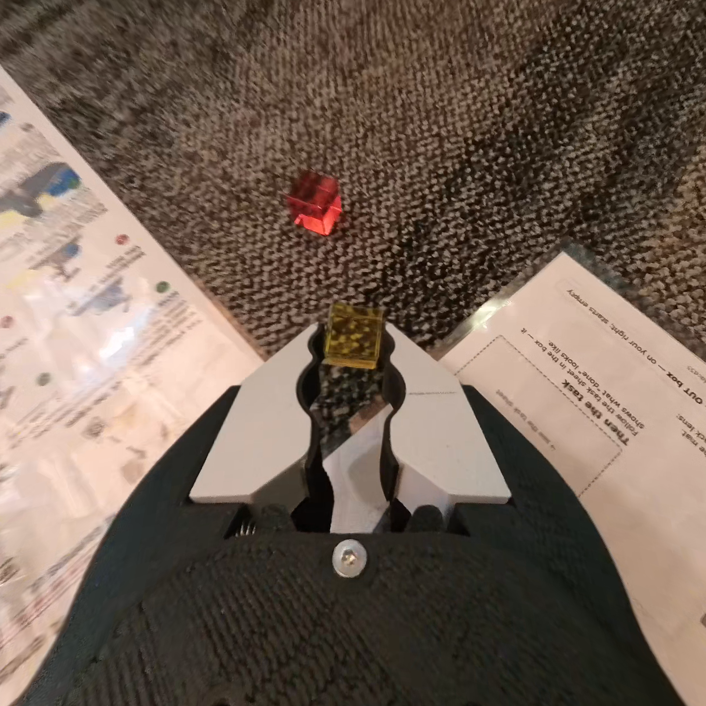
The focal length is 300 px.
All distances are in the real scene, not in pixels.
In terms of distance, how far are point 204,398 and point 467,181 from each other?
8.90 inches

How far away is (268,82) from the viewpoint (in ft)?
0.806

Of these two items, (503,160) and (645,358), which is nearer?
(645,358)

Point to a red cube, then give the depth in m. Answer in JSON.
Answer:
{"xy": [315, 206], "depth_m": 0.181}

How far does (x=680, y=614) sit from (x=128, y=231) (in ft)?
1.229

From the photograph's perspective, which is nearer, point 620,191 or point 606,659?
point 606,659

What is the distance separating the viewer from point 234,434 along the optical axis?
78 mm

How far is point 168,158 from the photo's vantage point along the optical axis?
0.227 m

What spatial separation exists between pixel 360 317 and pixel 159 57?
323 millimetres

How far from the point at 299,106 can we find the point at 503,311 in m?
0.225

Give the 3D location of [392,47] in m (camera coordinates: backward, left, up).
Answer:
(-0.251, -0.033, 0.258)

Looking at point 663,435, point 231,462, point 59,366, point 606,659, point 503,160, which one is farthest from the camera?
point 503,160

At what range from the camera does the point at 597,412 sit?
0.527ft

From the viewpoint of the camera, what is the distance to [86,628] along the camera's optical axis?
4.6 cm

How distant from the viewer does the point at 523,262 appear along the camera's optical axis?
18.9 cm

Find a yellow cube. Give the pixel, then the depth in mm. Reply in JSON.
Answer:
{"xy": [353, 336], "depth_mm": 137}

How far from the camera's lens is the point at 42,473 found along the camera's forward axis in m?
0.164

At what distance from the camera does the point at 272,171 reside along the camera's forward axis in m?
0.219

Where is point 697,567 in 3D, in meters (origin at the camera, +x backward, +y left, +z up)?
(-0.138, -0.161, -0.100)
